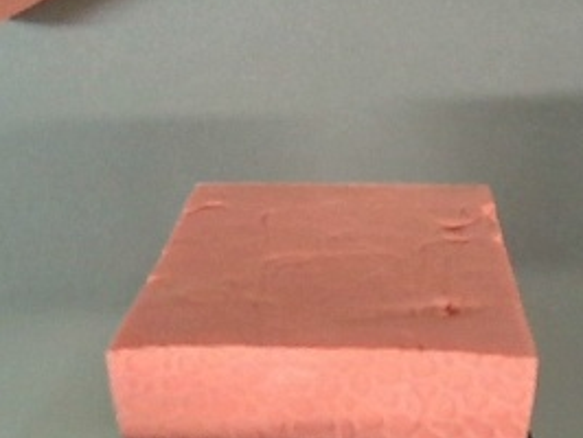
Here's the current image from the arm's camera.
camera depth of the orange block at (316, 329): 122 mm.
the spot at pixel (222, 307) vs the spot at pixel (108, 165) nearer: The spot at pixel (222, 307).
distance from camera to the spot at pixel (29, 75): 299 mm.
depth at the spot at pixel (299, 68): 283 mm.
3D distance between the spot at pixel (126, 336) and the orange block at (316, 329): 27 mm.
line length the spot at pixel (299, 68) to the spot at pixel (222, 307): 168 mm.
